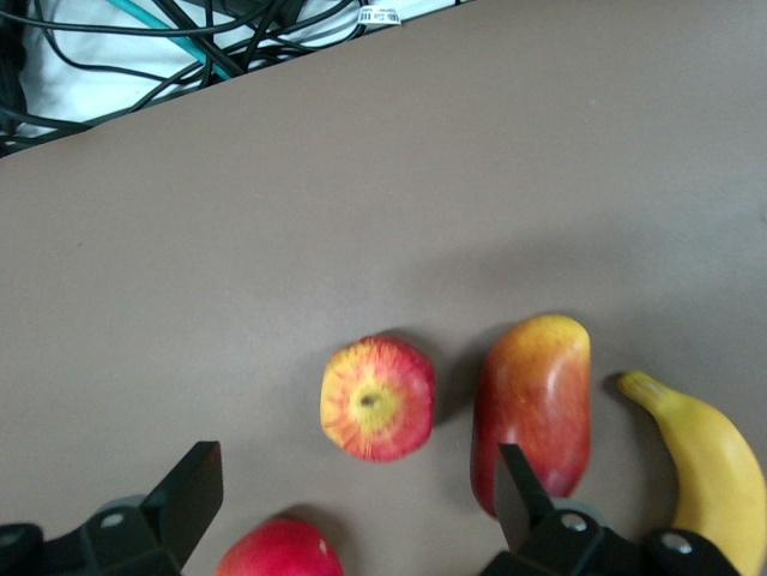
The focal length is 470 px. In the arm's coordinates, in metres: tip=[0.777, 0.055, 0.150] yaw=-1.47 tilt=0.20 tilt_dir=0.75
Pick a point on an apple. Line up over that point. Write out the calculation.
Apple: at (376, 396)
Where the gripper would land: (387, 419)
Error right in the picture ≈ -0.005 m
Error up in the picture ≈ 0.012 m
Picture right, in the arm's axes = (cos(yaw), sin(yaw)) = (cos(-1.47), sin(-1.47)) = (0.101, -0.995)
Picture up, in the arm's axes = (-sin(yaw), cos(yaw)) = (0.995, 0.101)
Move = error right · picture right + error up · picture up = -0.005 · (0.101, -0.995) + 0.012 · (0.995, 0.101) = (0.011, 0.006) m
Target = tip + move = (0.777, 0.055) + (0.011, 0.006) = (0.788, 0.061) m
Length of the move = √(0.011² + 0.006²) = 0.013 m
Lined up to begin with (within 0.02 m)? 0.013 < 0.02, so yes
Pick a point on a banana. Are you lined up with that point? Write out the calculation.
Banana: at (723, 495)
Where the gripper would land: (387, 419)
Error right in the picture ≈ 0.181 m
Error up in the picture ≈ -0.046 m
Picture right, in the arm's axes = (cos(yaw), sin(yaw)) = (cos(-1.47), sin(-1.47)) = (0.101, -0.995)
Picture up, in the arm's axes = (-sin(yaw), cos(yaw)) = (0.995, 0.101)
Move = error right · picture right + error up · picture up = 0.181 · (0.101, -0.995) + (-0.046) · (0.995, 0.101) = (-0.027, -0.185) m
Target = tip + move = (0.777, 0.055) + (-0.027, -0.185) = (0.750, -0.130) m
Length of the move = √((-0.027)² + (-0.185)²) = 0.187 m
Lined up (within 0.02 m)? 0.187 ≥ 0.02, so no
